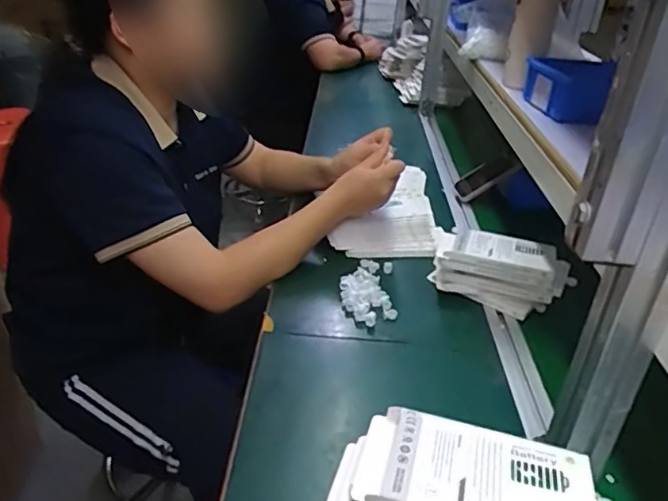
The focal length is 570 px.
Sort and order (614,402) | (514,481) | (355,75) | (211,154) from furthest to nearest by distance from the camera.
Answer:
(355,75) > (211,154) > (614,402) > (514,481)

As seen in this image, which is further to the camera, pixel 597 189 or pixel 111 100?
pixel 111 100

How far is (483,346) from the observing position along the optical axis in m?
0.724

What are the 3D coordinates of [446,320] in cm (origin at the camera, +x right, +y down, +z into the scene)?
(14.9, 9.3, 76.2)

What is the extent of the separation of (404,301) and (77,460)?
0.785 metres

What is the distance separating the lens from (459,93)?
5.178ft

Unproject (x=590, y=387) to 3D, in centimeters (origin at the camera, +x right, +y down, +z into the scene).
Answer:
(21.0, 11.2, 46.7)

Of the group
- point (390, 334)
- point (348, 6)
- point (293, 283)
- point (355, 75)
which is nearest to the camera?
point (390, 334)

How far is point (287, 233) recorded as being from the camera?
83.9 cm

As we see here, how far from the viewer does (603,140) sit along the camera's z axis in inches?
15.28

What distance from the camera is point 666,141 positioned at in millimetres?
368

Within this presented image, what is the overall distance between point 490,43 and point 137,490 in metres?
1.123

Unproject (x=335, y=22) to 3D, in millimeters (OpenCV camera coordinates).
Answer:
(4, -839, 2105)

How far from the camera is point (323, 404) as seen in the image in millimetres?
623

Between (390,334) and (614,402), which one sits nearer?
(614,402)

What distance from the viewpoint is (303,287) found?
808 millimetres

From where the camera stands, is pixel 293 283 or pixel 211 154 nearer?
pixel 293 283

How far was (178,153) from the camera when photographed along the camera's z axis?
911 mm

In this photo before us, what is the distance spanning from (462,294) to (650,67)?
1.592ft

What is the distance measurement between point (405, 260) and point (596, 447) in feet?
1.439

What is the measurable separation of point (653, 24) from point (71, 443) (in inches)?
46.92

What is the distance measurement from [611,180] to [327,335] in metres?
0.418

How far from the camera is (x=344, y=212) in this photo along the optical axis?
86.7 cm
